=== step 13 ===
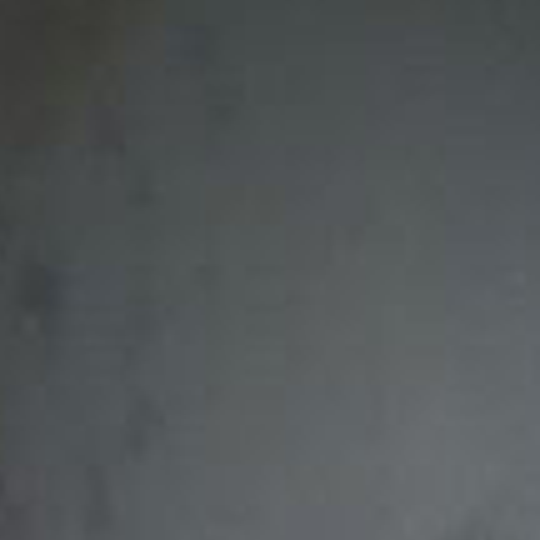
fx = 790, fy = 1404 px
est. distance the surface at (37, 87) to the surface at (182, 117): 4.0 centimetres
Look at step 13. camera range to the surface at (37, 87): 21.3 centimetres
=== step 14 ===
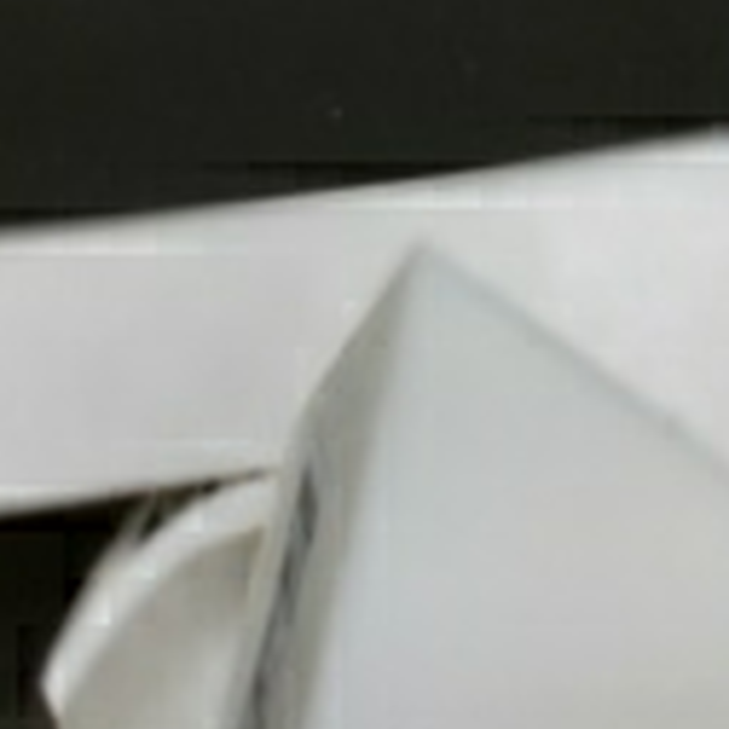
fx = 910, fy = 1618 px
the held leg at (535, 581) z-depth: 6.6 centimetres
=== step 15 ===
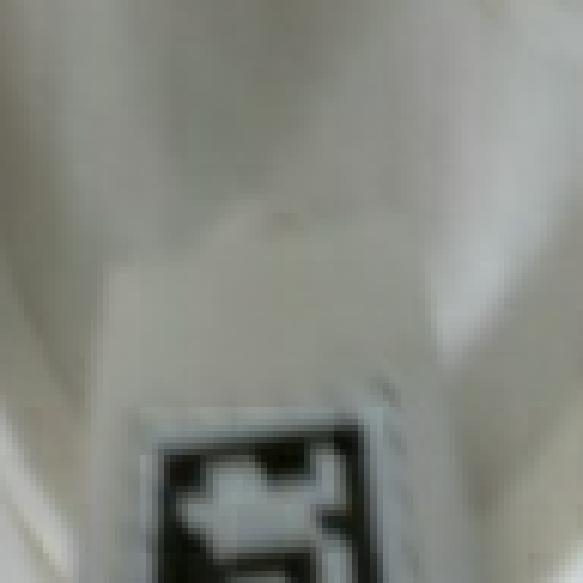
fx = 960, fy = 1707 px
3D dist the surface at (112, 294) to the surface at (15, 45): 3.1 centimetres
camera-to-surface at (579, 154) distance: 12.9 centimetres
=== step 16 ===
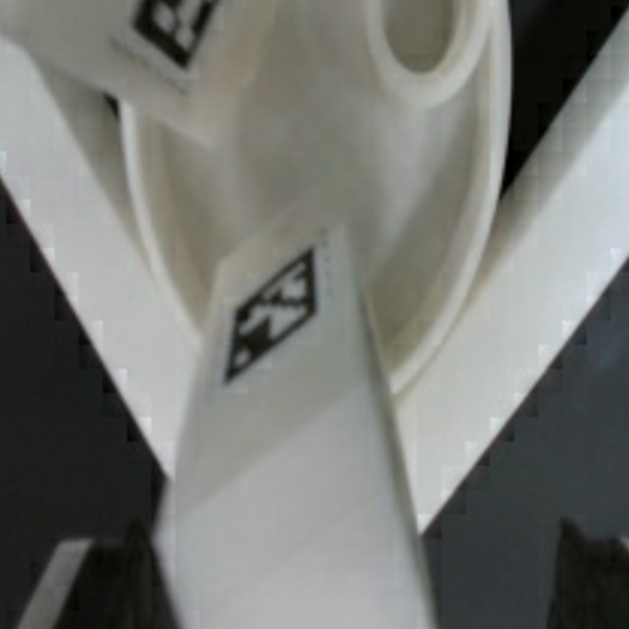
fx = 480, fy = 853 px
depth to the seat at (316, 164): 14.6 centimetres
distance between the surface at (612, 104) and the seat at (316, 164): 7.9 centimetres
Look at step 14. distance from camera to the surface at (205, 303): 12.3 centimetres
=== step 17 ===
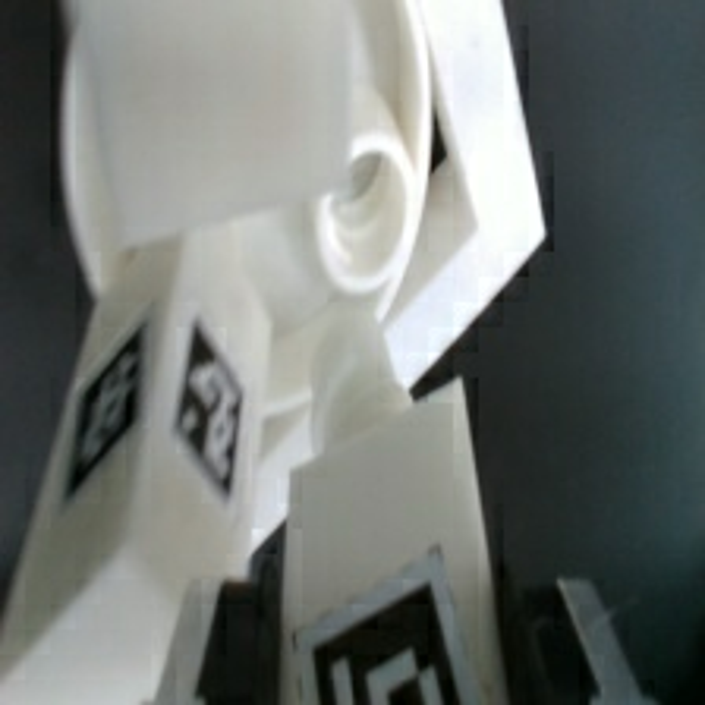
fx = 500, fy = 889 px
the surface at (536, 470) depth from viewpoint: 27.0 centimetres
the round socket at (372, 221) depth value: 17.2 centimetres
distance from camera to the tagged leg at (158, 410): 10.8 centimetres
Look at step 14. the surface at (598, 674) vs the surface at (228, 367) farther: the surface at (228, 367)
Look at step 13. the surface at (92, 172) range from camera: 21.7 centimetres
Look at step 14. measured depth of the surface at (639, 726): 6.7 centimetres
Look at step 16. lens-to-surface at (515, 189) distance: 14.0 centimetres
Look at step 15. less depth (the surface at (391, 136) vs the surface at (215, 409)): the surface at (215, 409)
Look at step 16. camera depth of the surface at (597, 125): 11.9 centimetres
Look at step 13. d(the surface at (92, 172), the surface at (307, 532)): 8.6 centimetres
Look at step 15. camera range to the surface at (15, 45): 12.6 centimetres
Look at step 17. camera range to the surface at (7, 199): 15.8 centimetres
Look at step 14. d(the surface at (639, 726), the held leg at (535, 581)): 1.0 centimetres
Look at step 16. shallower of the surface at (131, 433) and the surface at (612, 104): the surface at (612, 104)
